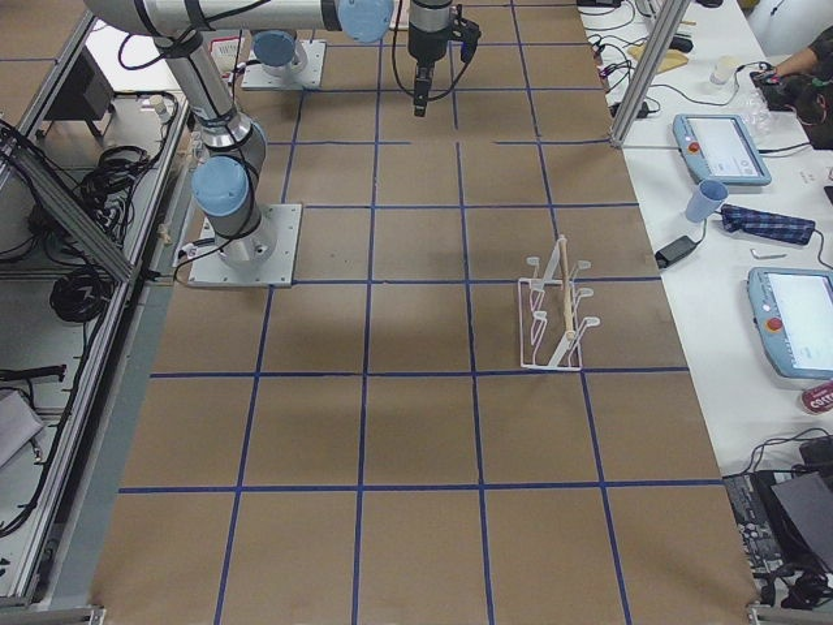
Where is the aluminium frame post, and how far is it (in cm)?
(665, 29), 110.7 cm
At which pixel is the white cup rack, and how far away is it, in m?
(552, 328), 1.108 m
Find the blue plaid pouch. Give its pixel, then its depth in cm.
(758, 224), 131.0 cm
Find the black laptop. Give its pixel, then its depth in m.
(784, 518), 0.904 m
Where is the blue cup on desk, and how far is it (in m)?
(711, 193), 1.312 m
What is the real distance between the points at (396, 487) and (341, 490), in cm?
10.7
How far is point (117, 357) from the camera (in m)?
1.948
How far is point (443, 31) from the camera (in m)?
0.850
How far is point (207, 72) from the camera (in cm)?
94.0
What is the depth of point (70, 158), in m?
2.310
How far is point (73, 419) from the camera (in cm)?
168.9
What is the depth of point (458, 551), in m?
0.889
